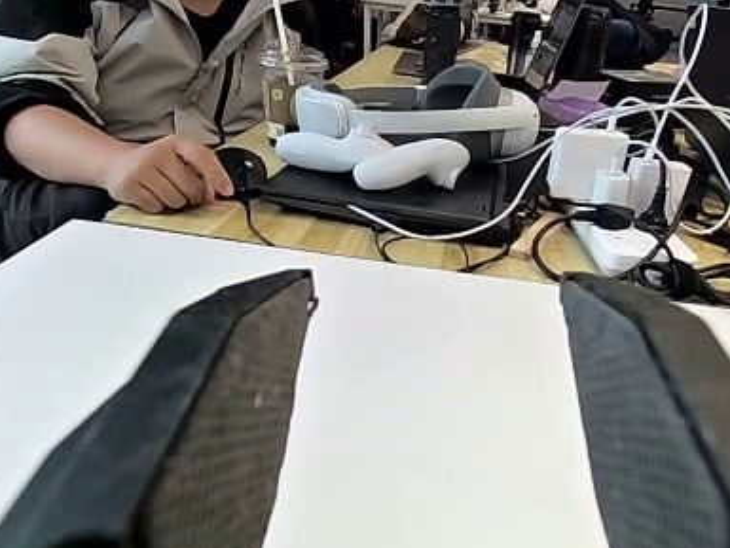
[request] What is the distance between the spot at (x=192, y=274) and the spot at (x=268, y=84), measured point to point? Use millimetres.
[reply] 417 millimeters
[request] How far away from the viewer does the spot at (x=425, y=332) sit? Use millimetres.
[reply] 434 millimeters
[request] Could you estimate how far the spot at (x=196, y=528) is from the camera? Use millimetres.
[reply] 64 millimeters
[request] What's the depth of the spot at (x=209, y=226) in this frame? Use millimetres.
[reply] 603 millimeters
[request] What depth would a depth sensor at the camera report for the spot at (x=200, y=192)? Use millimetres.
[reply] 628 millimeters
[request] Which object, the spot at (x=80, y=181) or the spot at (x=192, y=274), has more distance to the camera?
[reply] the spot at (x=80, y=181)
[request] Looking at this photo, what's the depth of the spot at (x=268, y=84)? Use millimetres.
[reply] 828 millimeters
